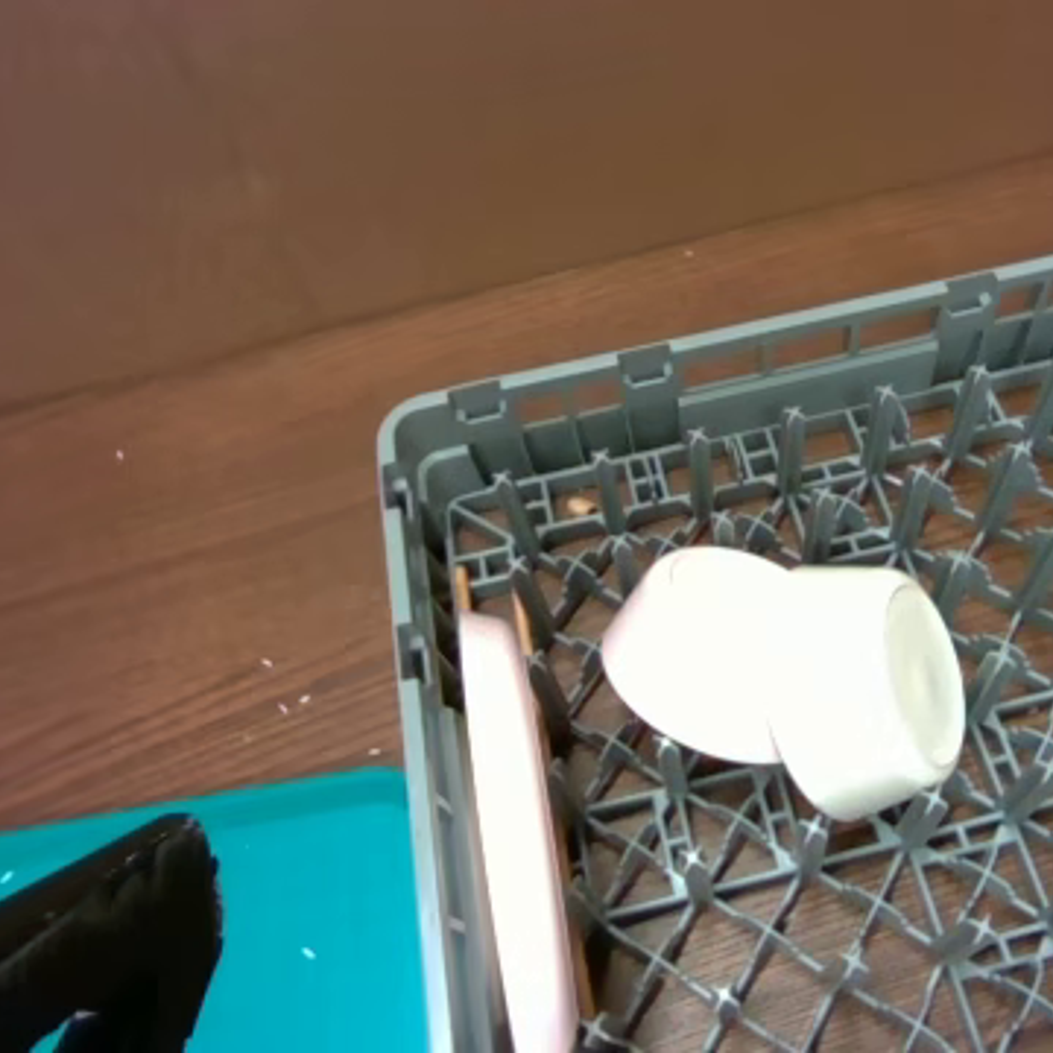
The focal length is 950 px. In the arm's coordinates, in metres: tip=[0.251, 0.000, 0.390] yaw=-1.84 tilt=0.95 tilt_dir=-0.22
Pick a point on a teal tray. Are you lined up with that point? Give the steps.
Teal tray: at (317, 990)
Going straight down, the gripper lands at: (723, 1022)
Gap right in the image ≈ -0.198 m
Gap up in the image ≈ 0.013 m
Image right, in the arm's axes = (cos(yaw), sin(yaw)) = (cos(-1.84), sin(-1.84)) = (-0.266, -0.964)
Image up, in the arm's axes = (-sin(yaw), cos(yaw)) = (0.964, -0.266)
Move = gap right × image right + gap up × image up = -0.198 × (-0.266, -0.964) + 0.013 × (0.964, -0.266) = (0.065, 0.187) m
Target = tip + move = (0.251, 0.000) + (0.065, 0.187) = (0.316, 0.187) m
Distance to move = √(0.065² + 0.187²) = 0.198 m
Lined up (within 0.02 m)? 0.198 ≥ 0.02, so no
